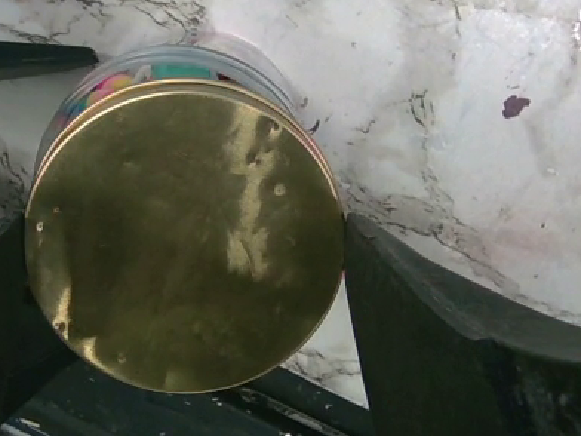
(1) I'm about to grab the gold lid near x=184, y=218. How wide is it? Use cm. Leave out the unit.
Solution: 7.8
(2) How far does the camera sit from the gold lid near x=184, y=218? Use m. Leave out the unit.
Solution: 0.143
